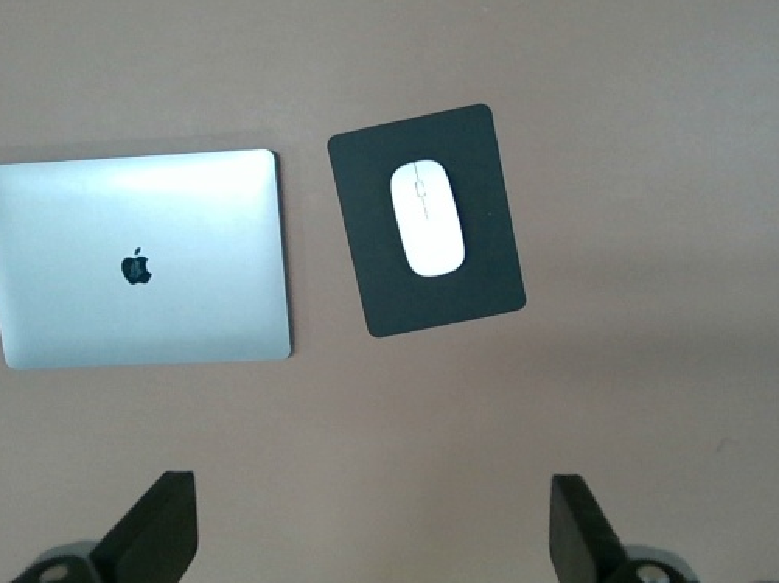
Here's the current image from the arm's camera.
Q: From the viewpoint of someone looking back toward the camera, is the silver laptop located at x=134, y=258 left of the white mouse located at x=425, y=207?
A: no
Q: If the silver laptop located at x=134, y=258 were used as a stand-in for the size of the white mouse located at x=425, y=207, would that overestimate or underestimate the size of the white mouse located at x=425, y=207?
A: overestimate
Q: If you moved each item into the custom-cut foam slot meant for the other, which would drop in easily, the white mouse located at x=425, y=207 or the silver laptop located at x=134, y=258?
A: the white mouse
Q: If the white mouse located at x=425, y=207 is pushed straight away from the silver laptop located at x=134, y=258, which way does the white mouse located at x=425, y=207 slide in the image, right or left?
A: right
